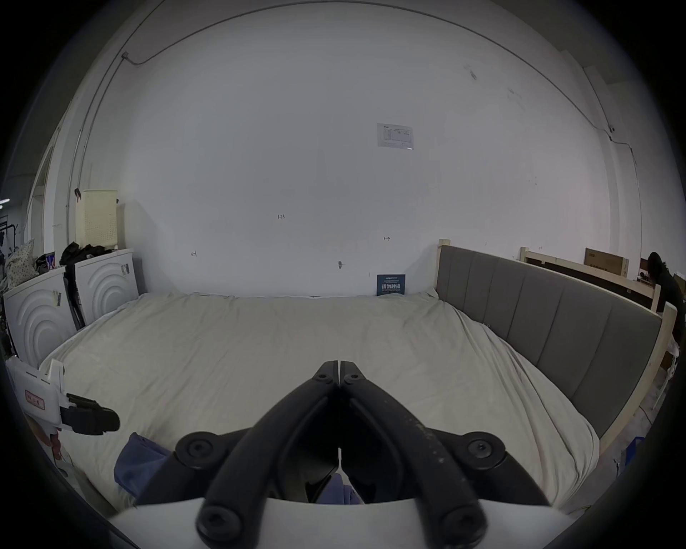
Q: Going by depth from the camera, is the spot at (501, 226) the nearer one relative to the spot at (213, 130)?
A: no
Q: which is nearer, the spot at (334, 319) or the spot at (270, 202)
A: the spot at (334, 319)
Q: Give me the depth of the spot at (269, 197).
A: about 1.07 m
Q: The spot at (220, 254) is how far from the camera?
A: about 1.12 m
